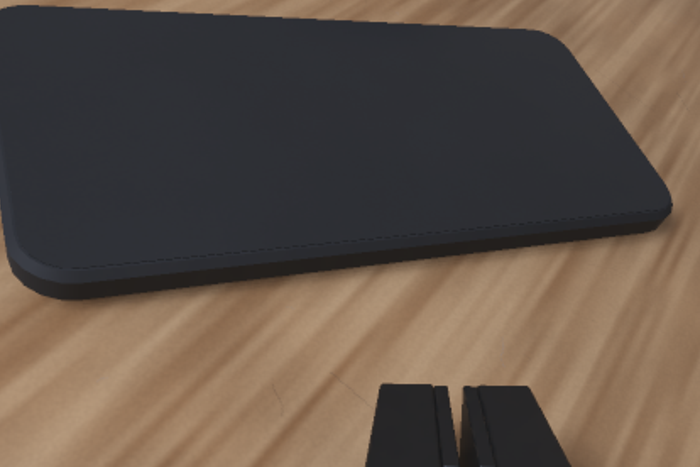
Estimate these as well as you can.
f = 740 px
The lateral offset of the phone from the gripper fingertips is three centimetres left.
Measured in the wrist cam image, the phone's vertical distance from the end effector's aim line is four centimetres up.
To line the gripper up with the spot at 107,330, it needs to move six centimetres left.
Straight-line range from the fingertips to the spot at 459,349: three centimetres.
The range from the camera to the phone is sixteen centimetres.
